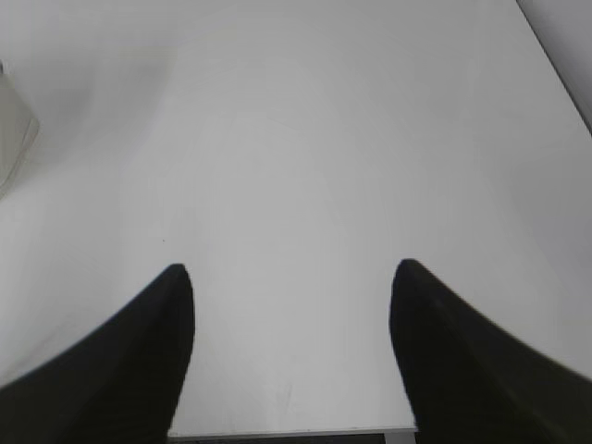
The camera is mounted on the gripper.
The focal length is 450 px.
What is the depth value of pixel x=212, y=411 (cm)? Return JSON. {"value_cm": 31.1}
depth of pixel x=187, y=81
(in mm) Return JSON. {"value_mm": 518}
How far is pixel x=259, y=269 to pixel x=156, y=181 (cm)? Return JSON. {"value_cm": 14.1}
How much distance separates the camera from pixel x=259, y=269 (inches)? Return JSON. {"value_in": 14.6}
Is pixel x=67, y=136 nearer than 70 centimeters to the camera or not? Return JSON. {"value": true}
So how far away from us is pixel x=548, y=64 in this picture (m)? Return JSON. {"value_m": 0.495}
